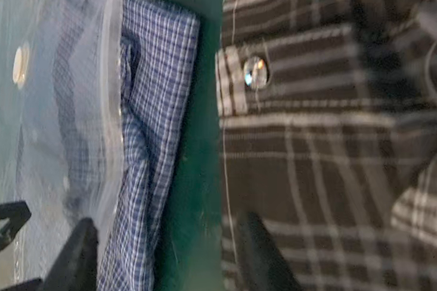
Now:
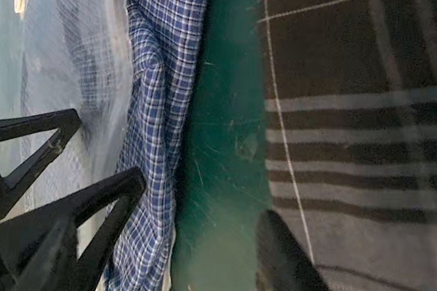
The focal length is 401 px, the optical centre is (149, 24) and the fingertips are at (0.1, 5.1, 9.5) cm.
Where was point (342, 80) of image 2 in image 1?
[271, 211]
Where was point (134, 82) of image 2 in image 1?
[123, 171]
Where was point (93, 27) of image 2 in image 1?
[87, 114]
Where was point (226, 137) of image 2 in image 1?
[198, 224]
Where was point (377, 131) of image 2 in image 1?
[292, 250]
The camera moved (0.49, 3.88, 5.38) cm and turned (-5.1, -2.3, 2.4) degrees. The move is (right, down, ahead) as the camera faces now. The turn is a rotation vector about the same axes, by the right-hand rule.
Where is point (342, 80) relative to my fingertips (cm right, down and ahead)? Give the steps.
In image 1: (271, 211)
Lens distortion: small, but non-square pixels can throw off triangulation
Estimated depth ~ 11.5 cm
Right of the camera = (x - centre x) * depth / focal length = (342 - 149) * 11.5 / 401 = 5.5 cm
Down from the camera = (y - centre y) * depth / focal length = (80 - 24) * 11.5 / 401 = 1.6 cm
From the fingertips = (right, down, depth) - fingertips = (5.5, 1.6, 11.5) - (0.1, 5.1, 9.5) = (5.4, -3.5, 2.0) cm
Between the fingers? no
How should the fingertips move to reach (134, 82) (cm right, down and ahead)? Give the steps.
In image 1: (123, 171)
Lens distortion: small, but non-square pixels can throw off triangulation
Estimated depth ~ 23.0 cm
Right of the camera ~ -0.9 cm
Down from the camera ~ 3.1 cm
From the fingertips = (right, down, depth) - fingertips = (-0.9, 3.1, 23.0) - (0.1, 5.1, 9.5) = (-1.0, -2.0, 13.5) cm
Between the fingers? no
